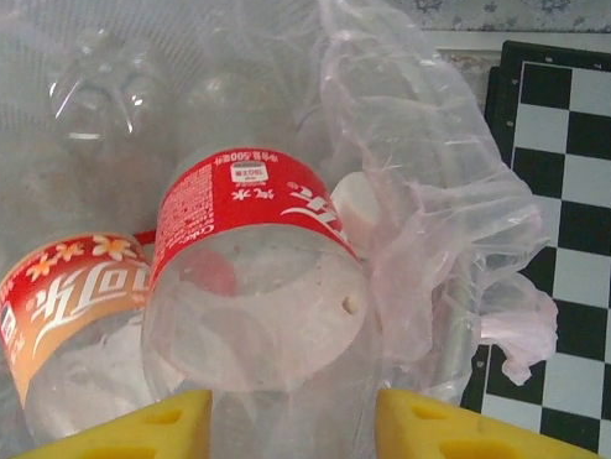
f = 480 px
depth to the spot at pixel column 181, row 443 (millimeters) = 70
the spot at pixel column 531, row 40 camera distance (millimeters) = 483
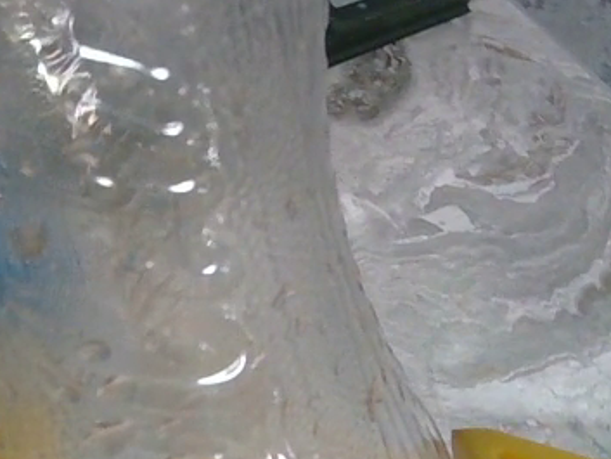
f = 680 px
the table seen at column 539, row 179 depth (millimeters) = 496
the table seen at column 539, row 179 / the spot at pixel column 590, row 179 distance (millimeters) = 48
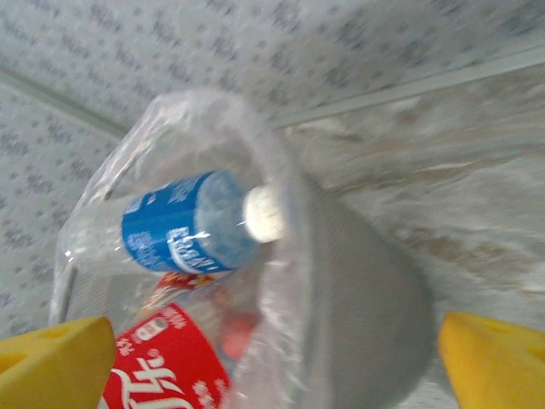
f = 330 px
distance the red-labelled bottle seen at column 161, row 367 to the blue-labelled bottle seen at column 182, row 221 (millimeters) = 71
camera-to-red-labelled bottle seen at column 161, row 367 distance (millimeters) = 149
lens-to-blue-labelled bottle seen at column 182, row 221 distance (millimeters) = 180
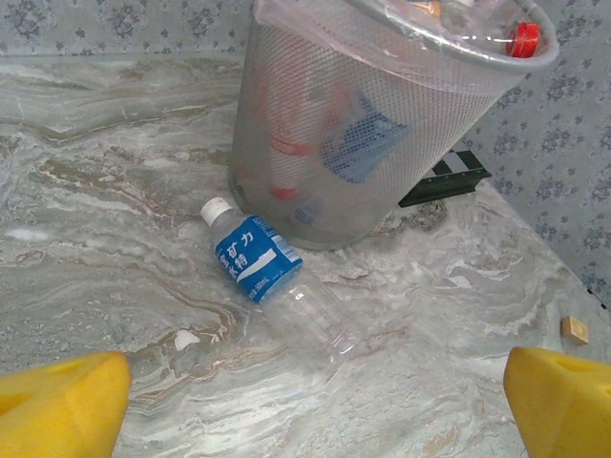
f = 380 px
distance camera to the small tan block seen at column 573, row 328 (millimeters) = 514
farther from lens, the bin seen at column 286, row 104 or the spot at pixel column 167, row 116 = spot at pixel column 167, row 116
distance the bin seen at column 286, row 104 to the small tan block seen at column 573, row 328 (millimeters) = 499
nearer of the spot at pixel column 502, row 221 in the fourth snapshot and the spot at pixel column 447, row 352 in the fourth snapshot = spot at pixel column 447, row 352 in the fourth snapshot
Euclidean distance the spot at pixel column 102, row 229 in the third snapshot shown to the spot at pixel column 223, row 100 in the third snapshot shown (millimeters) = 128
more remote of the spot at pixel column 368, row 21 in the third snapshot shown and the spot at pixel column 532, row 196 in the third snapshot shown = spot at pixel column 368, row 21 in the third snapshot shown
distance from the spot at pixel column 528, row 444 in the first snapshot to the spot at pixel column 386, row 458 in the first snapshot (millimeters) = 27
